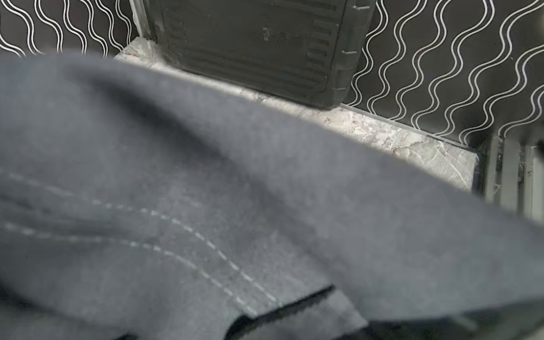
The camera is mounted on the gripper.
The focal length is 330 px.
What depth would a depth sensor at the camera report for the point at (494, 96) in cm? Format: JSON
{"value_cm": 55.5}

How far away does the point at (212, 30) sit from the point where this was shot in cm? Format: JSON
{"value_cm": 55.2}

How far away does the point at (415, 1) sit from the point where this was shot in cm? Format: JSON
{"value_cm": 49.4}

